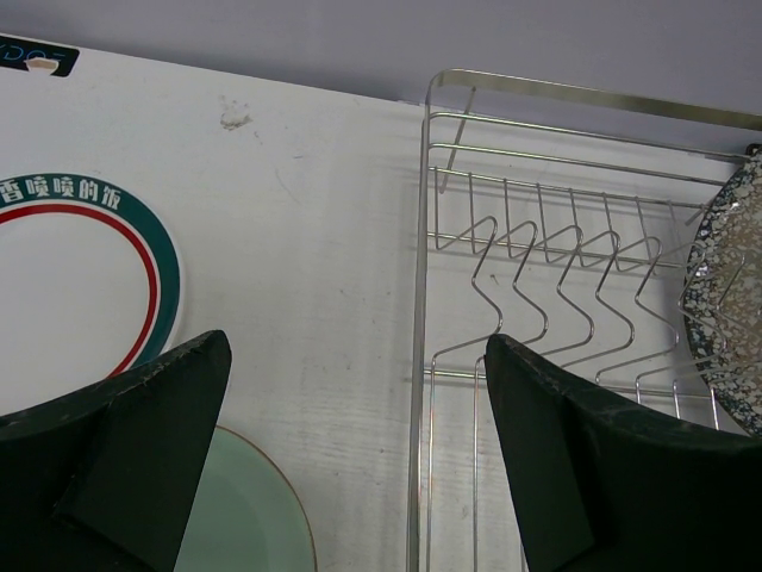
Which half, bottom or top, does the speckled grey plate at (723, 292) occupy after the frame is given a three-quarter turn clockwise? top
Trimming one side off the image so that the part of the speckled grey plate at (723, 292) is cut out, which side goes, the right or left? right
